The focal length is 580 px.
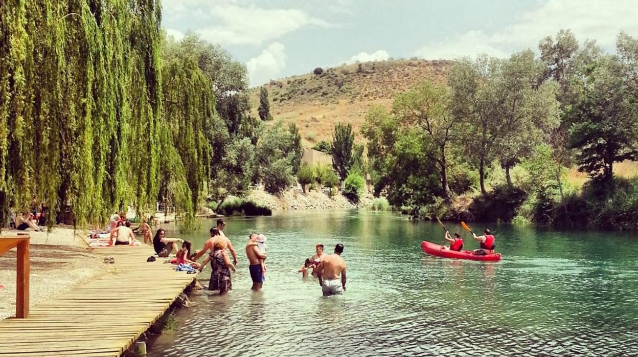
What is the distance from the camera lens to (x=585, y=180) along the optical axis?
4609 cm

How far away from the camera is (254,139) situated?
163 ft

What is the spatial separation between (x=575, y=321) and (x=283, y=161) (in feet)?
128

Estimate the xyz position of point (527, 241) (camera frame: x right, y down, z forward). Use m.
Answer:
(10.69, 3.23, 29.47)

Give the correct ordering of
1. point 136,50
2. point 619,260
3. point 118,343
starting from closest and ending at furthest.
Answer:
point 118,343 < point 136,50 < point 619,260

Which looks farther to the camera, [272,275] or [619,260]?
[619,260]

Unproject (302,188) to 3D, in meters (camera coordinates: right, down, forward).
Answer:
(-2.26, 1.43, 78.31)

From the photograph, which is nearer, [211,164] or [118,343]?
[118,343]

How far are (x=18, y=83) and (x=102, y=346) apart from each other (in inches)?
144

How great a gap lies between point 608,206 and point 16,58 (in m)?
37.7

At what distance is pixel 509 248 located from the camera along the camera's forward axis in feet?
87.9

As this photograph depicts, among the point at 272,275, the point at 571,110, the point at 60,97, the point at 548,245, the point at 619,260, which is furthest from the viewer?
the point at 571,110

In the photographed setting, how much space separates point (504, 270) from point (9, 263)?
50.2 ft

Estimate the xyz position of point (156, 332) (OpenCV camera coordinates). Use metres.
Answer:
(-3.05, 2.88, 10.80)

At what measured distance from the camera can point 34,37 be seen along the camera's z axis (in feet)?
27.6

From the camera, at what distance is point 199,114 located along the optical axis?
21.3 meters

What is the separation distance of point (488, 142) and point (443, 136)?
440 centimetres

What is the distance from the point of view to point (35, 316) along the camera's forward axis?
8461mm

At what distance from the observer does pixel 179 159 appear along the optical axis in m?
19.0

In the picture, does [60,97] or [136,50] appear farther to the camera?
[136,50]

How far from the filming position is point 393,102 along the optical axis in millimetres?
51594

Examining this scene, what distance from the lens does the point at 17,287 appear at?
7.94 m

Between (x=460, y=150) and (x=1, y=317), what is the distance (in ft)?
138
